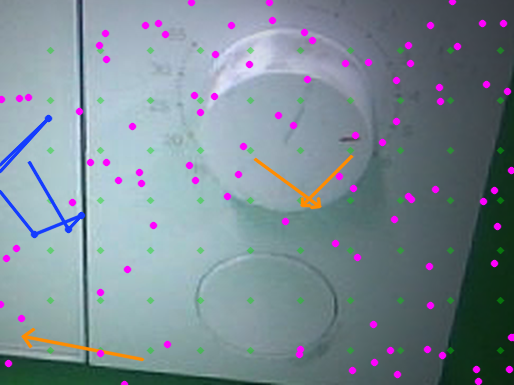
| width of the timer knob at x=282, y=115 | 35 millimeters. |
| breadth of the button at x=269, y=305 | 35 millimeters. |
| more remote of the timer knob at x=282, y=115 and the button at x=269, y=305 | The button. |
